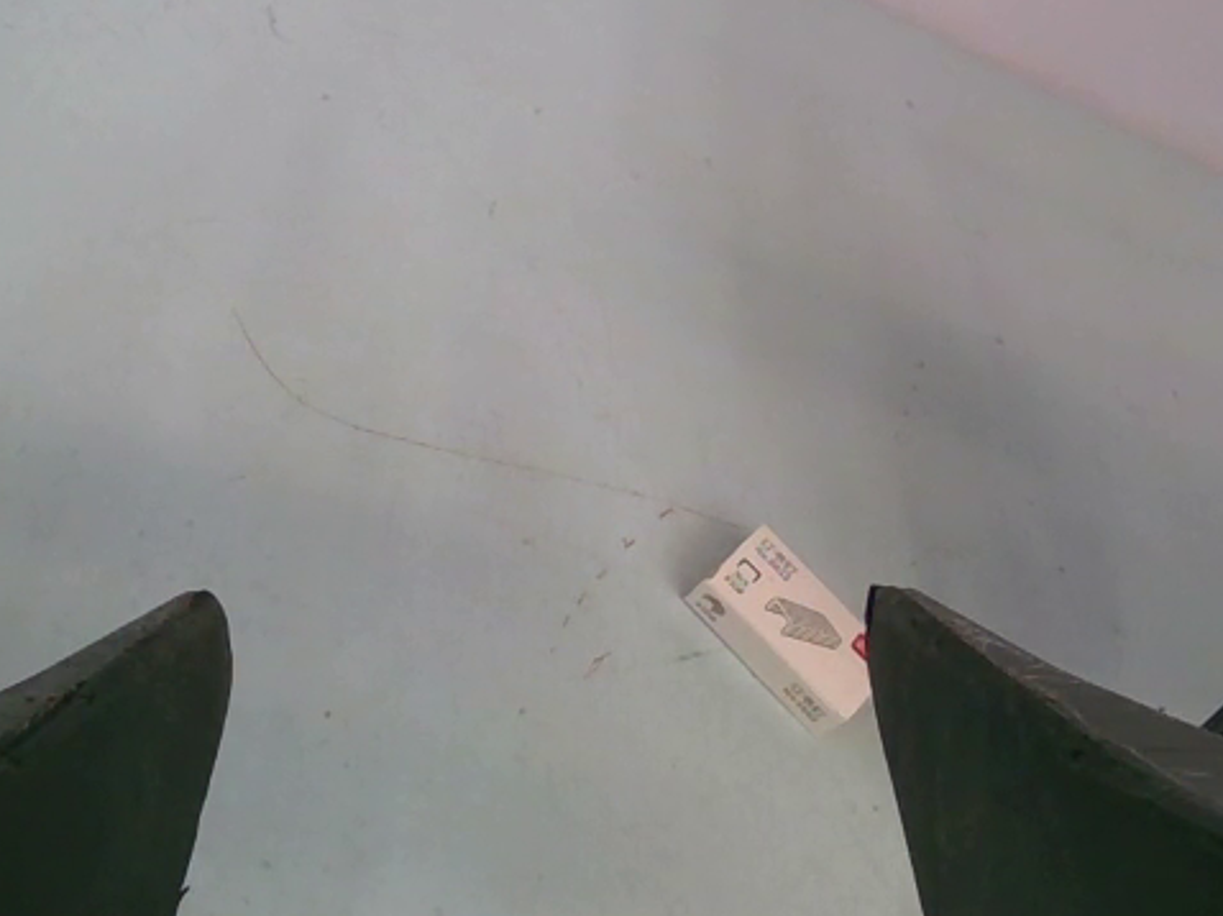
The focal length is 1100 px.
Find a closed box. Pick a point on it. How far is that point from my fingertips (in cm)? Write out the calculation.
Where the fingertips would meet: at (546, 619), depth ≈ 14.9 cm
Closed box: at (779, 628), depth ≈ 30.4 cm
Ahead = object depth − fingertip depth = 30.4 − 14.9 = 15.5 cm
Right of the fingertips ≈ 6.3 cm
Down from the fingertips ≈ 2.1 cm
Straight-line distance = √(ahead² + right² + down²) = √(15.5² + 6.3² + 2.1²) = 16.9 cm
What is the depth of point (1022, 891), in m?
0.10
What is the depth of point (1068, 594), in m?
0.39
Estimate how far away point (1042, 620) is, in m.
0.38
